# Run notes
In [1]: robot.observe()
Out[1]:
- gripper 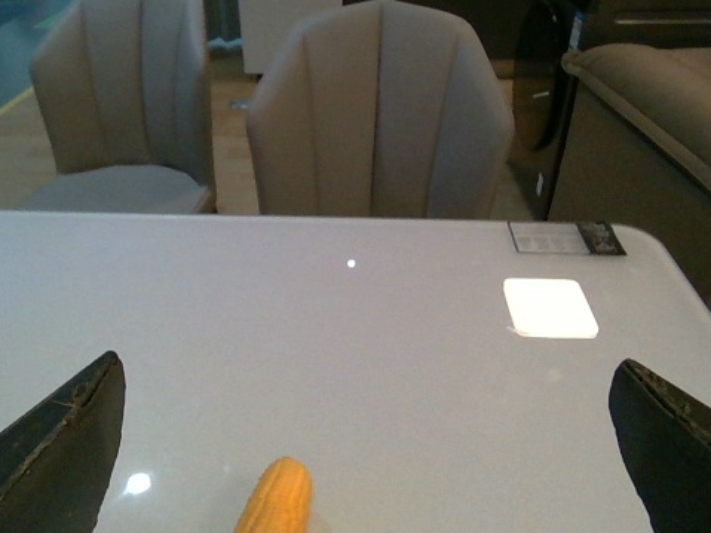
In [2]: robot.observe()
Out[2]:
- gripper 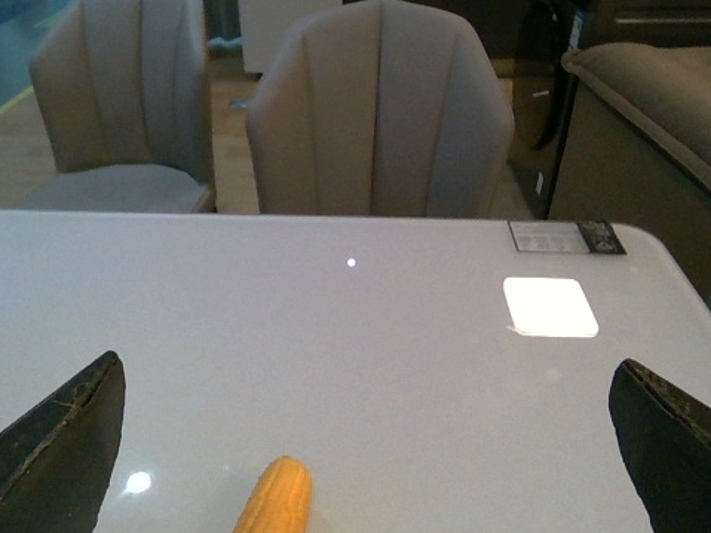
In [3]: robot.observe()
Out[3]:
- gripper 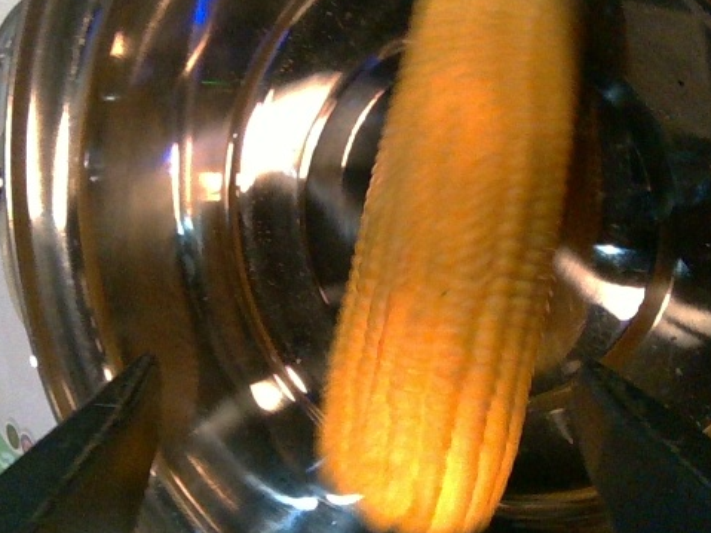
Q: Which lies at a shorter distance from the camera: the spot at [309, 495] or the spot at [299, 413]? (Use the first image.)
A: The spot at [309, 495].
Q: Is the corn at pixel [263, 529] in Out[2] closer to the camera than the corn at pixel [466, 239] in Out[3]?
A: No.
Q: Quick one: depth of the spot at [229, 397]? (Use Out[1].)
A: 54.9 cm.
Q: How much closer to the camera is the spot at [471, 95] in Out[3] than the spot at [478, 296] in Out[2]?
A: 55.5 cm.
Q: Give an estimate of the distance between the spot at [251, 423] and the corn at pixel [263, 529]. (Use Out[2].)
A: 15.5 cm.
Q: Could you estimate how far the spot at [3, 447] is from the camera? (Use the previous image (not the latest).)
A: 7.3 cm.
